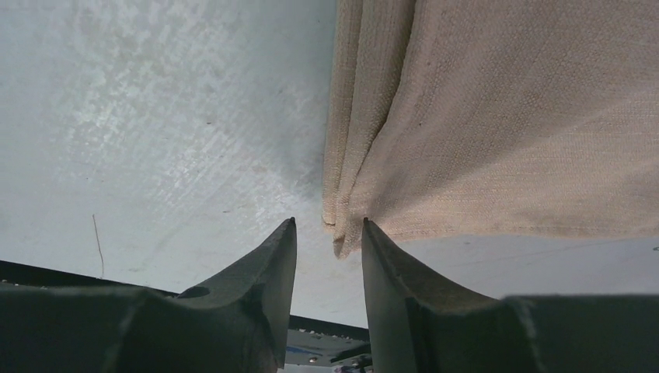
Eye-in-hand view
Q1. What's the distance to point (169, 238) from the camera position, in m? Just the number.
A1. 0.178

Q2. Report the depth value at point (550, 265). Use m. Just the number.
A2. 0.258

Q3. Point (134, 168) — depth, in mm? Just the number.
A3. 133

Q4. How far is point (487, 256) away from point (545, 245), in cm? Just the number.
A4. 3.9

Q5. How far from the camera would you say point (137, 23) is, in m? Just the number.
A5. 0.089

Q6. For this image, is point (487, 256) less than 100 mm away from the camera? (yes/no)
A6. No

